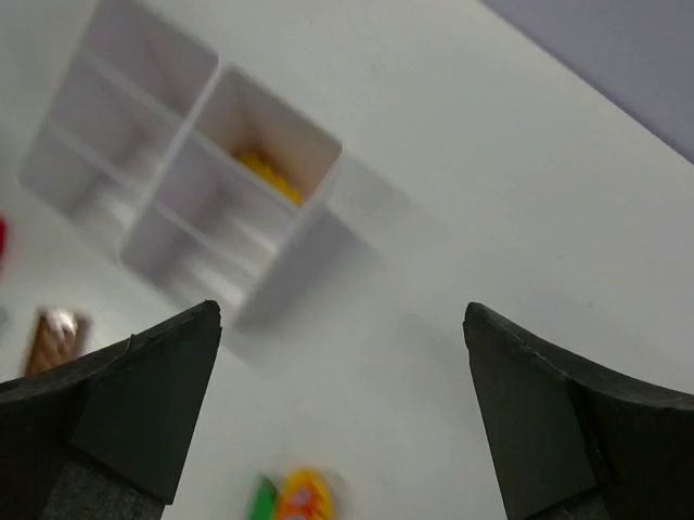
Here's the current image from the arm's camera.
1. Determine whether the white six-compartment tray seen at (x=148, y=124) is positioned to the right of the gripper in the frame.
no
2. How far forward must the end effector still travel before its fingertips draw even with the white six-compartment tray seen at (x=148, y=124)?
8.7 inches
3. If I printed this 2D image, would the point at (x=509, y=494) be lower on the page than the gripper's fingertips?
yes
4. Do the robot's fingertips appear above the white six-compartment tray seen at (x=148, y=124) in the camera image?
no
